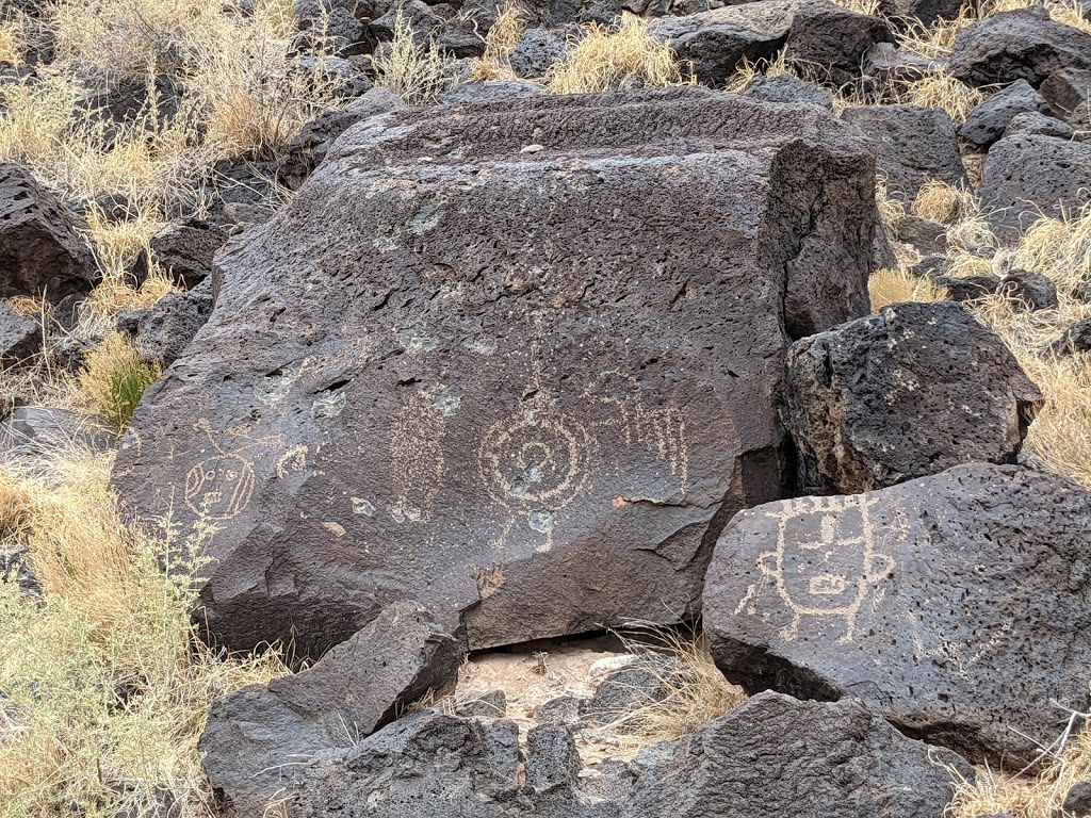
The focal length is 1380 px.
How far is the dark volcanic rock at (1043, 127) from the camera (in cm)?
700.4
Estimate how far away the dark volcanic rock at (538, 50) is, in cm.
807.0
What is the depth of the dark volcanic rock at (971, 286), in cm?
591.4
